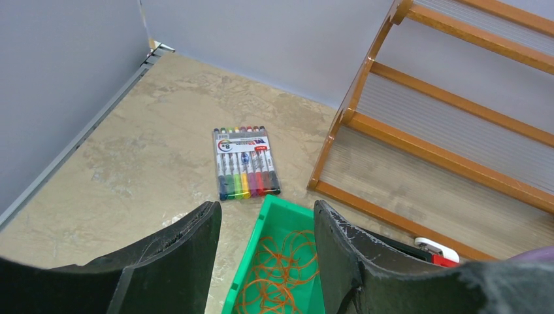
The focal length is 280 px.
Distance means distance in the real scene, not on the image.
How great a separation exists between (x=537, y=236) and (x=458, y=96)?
0.32 m

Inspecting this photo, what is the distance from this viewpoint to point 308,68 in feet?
1.84

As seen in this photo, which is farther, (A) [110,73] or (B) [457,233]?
(A) [110,73]

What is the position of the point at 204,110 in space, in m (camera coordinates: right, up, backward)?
(-0.150, 0.096, -0.545)

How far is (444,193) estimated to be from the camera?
537mm

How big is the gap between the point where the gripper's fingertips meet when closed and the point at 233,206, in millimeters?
316

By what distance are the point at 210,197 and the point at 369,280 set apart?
417 millimetres

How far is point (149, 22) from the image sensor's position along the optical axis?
0.59 meters

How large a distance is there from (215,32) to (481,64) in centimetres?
47.6

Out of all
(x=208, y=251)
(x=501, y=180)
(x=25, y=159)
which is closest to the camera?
(x=208, y=251)

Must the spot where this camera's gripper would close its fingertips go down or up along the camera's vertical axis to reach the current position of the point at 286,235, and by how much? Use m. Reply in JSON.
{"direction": "down", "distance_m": 0.091}

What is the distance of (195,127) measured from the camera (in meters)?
0.52

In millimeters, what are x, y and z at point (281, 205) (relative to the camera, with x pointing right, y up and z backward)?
(0, -62, -379)

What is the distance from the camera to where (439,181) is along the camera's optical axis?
21.74 inches

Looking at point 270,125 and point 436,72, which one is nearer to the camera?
point 436,72

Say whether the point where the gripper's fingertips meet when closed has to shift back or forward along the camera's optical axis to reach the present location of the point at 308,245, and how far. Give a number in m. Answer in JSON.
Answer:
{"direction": "forward", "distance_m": 0.283}

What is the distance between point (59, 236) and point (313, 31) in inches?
19.97

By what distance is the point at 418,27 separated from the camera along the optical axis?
0.43 meters

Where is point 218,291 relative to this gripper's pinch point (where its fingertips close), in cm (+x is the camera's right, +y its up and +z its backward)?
(-7.8, -15.5, -23.5)

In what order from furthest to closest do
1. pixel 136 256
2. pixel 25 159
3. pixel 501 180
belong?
pixel 25 159 → pixel 501 180 → pixel 136 256

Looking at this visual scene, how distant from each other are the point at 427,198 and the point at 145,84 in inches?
23.23

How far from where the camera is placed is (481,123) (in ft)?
1.49

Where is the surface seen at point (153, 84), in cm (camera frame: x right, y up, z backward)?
(-25.5, 15.1, -55.8)

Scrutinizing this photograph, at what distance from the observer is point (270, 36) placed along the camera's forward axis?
1.744ft

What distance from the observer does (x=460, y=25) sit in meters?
0.29

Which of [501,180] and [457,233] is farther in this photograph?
[457,233]

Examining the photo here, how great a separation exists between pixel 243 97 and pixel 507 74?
455 mm
